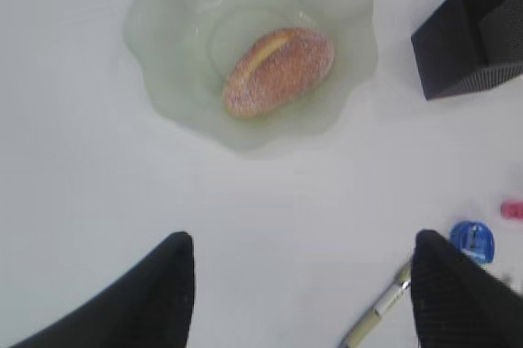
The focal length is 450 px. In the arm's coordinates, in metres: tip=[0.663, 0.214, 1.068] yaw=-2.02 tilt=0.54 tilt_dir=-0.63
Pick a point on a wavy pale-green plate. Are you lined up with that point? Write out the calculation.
Wavy pale-green plate: pixel (176, 27)
Going straight down, the gripper lands at: (263, 231)
Gap right in the image ≈ -0.084 m
Gap up in the image ≈ 0.186 m
Image right, in the arm's axes = (cos(yaw), sin(yaw)) = (cos(-2.02), sin(-2.02)) = (-0.434, -0.901)
Image up, in the arm's axes = (-sin(yaw), cos(yaw)) = (0.901, -0.434)
Move = gap right * image right + gap up * image up = -0.084 * (-0.434, -0.901) + 0.186 * (0.901, -0.434) = (0.204, -0.005) m
New position = tip + move = (0.663, 0.214) + (0.204, -0.005) = (0.867, 0.209) m
Distance to move = sqrt(0.204^2 + (-0.005)^2) = 0.204 m
Lined up (within 0.02 m)? 0.204 >= 0.02, so no
